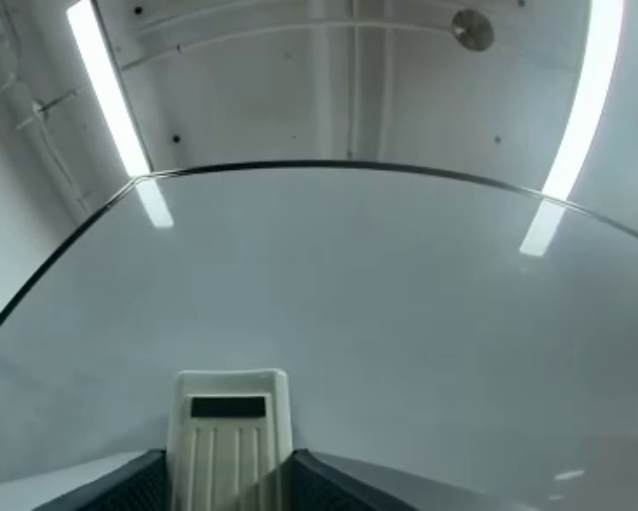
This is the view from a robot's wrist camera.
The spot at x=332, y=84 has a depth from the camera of 164 cm.
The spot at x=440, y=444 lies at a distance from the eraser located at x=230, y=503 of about 11 cm.
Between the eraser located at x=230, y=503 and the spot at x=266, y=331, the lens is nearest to the eraser located at x=230, y=503.
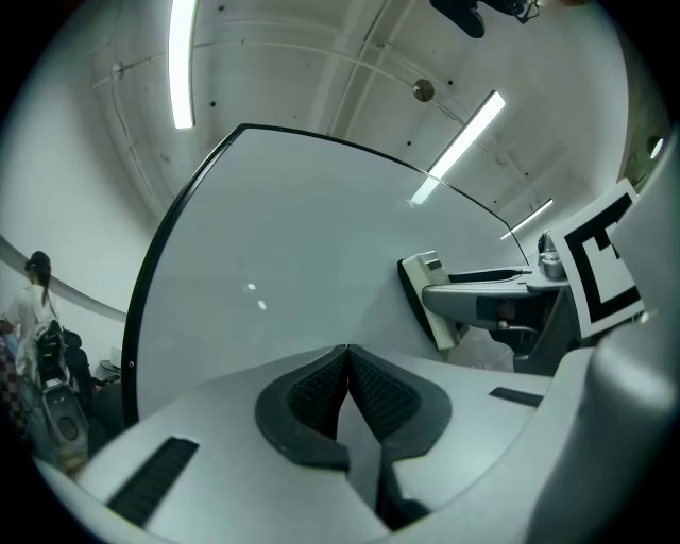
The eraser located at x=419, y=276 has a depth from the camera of 16 cm.
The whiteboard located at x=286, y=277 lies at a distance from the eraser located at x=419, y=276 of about 14 cm.
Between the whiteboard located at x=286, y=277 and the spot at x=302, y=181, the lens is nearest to the whiteboard located at x=286, y=277.
